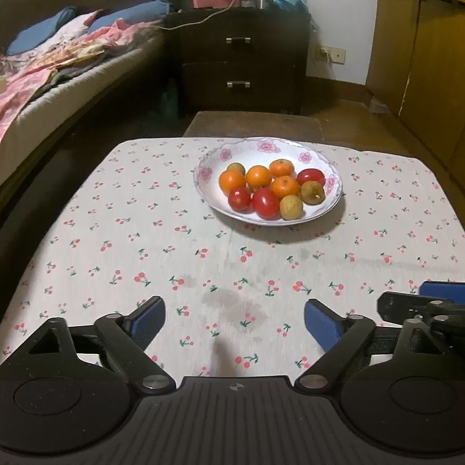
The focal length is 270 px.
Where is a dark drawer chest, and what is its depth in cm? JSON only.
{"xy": [244, 58], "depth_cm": 89.8}
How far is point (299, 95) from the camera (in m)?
1.015
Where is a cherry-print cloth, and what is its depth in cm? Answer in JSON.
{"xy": [136, 234], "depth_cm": 30.3}
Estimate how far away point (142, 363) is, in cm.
6.9
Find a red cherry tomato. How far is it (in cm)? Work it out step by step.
Position in the image: (240, 197)
Endpoints: (227, 201), (250, 197)
Span in pixels = sqrt((250 - 227)^2 + (201 - 197)^2) = 23 px
Real span: about 2.6 cm
Distance from the camera = focal length * real span / span in pixels = 270 * 2.6 / 23 = 30.5 cm
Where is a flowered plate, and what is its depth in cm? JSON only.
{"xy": [250, 152], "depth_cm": 38.9}
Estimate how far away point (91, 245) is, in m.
0.291
